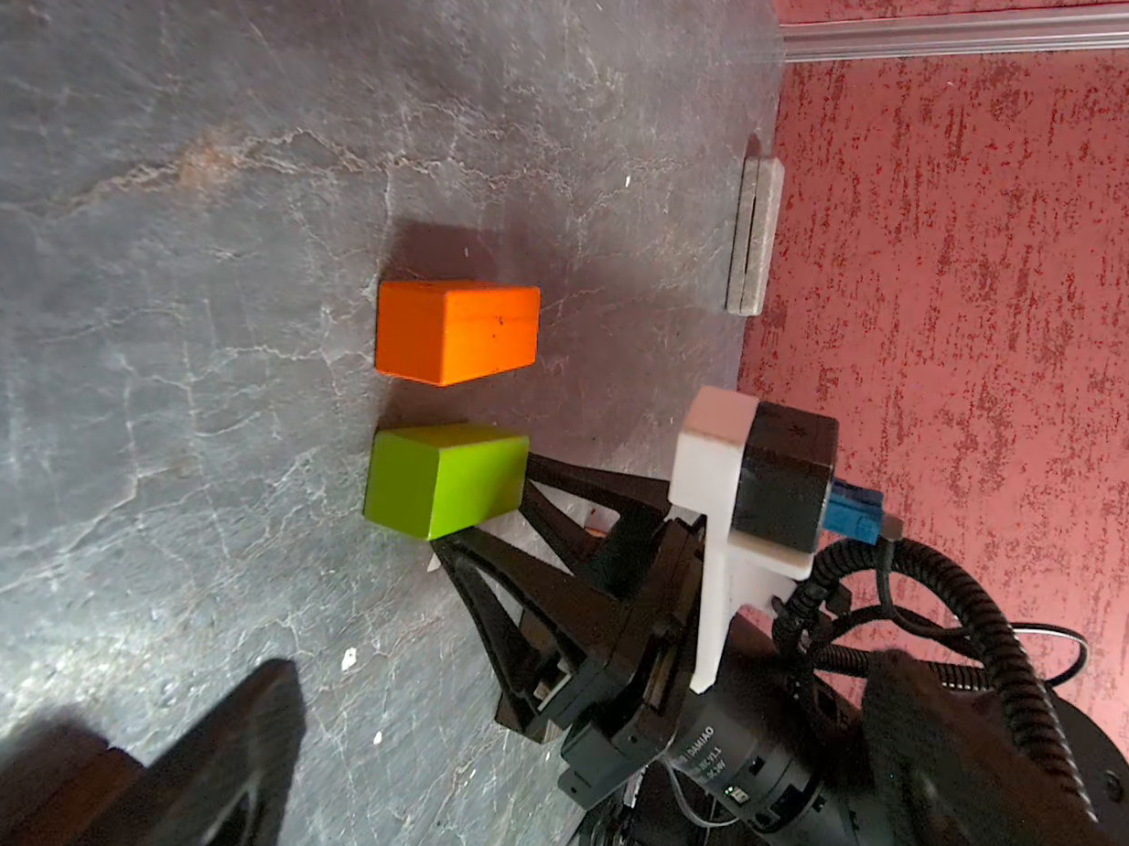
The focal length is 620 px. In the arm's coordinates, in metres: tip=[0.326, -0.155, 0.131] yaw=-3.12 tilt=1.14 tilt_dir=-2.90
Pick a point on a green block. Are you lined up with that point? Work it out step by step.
Green block: pixel (447, 475)
Spot straight below the gripper: (124, 505)
Error right in the image ≈ 0.081 m
Error up in the image ≈ -0.025 m, ignoring height (the point only appears above the landing spot because of the viewpoint)
Image right, in the arm's axes = (cos(yaw), sin(yaw)) = (cos(-3.12), sin(-3.12)) = (-1.000, -0.022)
Image up, in the arm's axes = (-sin(yaw), cos(yaw)) = (0.022, -1.000)
Move = error right × image right + error up × image up = 0.081 × (-1.000, -0.022) + (-0.025) × (0.022, -1.000) = (-0.082, 0.023) m
New position = tip + move = (0.326, -0.155) + (-0.082, 0.023) = (0.244, -0.132) m
Distance to move = √((-0.082)² + 0.023²) = 0.085 m
Lined up (within 0.02 m)? 0.085 ≥ 0.02, so no
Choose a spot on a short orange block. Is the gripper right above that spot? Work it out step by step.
Short orange block: pixel (454, 326)
Spot straight below the gripper: (124, 505)
Error right in the image ≈ 0.087 m
Error up in the image ≈ 0.024 m
Image right, in the arm's axes = (cos(yaw), sin(yaw)) = (cos(-3.12), sin(-3.12)) = (-1.000, -0.022)
Image up, in the arm's axes = (-sin(yaw), cos(yaw)) = (0.022, -1.000)
Move = error right × image right + error up × image up = 0.087 × (-1.000, -0.022) + 0.024 × (0.022, -1.000) = (-0.086, -0.026) m
New position = tip + move = (0.326, -0.155) + (-0.086, -0.026) = (0.240, -0.181) m
Distance to move = √((-0.086)² + (-0.026)²) = 0.090 m
Lined up (within 0.02 m)? 0.090 ≥ 0.02, so no
